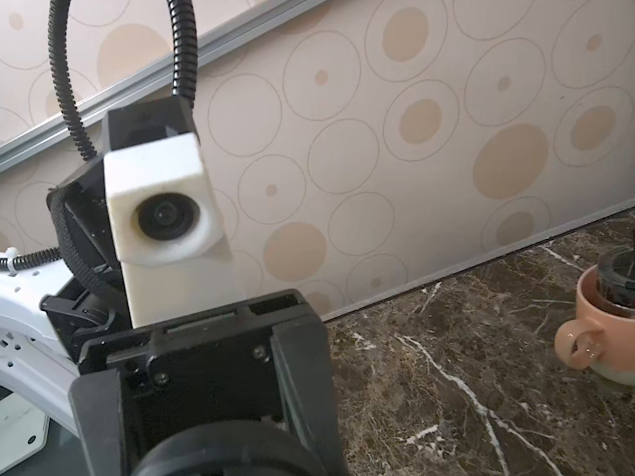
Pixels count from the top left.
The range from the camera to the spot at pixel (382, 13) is 606 millimetres.
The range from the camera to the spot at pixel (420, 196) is 731 millimetres.
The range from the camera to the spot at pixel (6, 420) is 684 millimetres.
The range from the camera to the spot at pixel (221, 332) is 163 millimetres.
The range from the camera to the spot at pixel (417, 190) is 726 millimetres.
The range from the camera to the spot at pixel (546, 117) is 727 millimetres.
